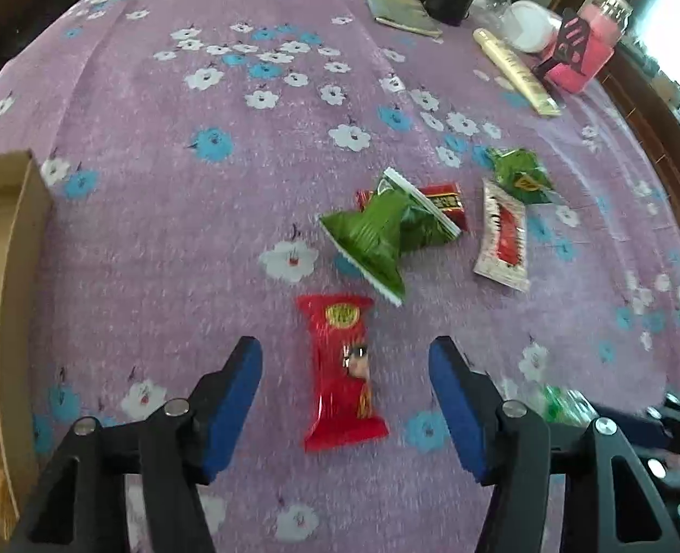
(1) What's the distance to the surface at (138,335) from the camera position?
Solution: Roughly 12.5cm from the viewpoint.
(2) Can you tell me which is farther away, the surface at (536,385) or the surface at (545,292)?
Solution: I think the surface at (545,292).
(3) Camera-to-surface at (71,198) range?
Solution: It's about 13.7cm away.
